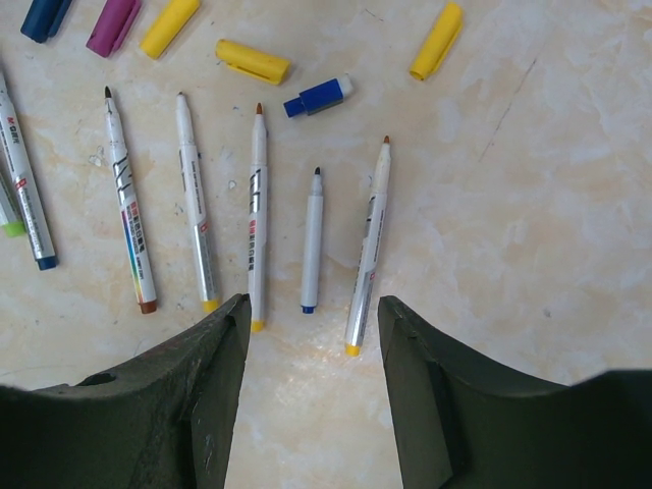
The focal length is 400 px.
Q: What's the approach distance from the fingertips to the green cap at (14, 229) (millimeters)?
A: The green cap at (14, 229): 82 millimeters.
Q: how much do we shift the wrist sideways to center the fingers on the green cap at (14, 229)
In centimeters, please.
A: 18.4 centimeters to the left.
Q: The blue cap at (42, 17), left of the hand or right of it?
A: Left, as far as I can tell.
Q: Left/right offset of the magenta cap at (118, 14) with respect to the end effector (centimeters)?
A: Roughly 11.2 centimeters to the left.
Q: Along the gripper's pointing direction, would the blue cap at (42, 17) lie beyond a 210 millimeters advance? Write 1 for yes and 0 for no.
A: 0
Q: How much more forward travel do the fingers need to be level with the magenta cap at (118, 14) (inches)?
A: Something like 6.4 inches.
